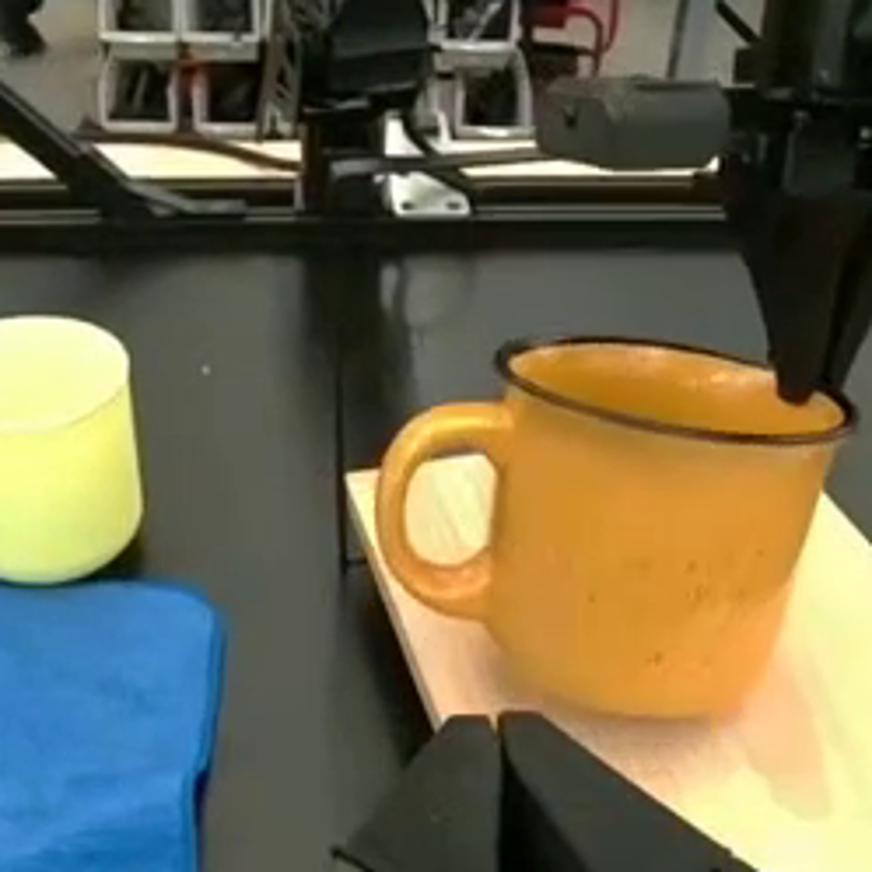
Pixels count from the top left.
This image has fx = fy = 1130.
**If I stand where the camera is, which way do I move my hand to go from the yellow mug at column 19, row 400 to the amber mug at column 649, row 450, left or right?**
Right.

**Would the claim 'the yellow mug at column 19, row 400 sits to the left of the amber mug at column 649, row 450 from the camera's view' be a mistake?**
No.

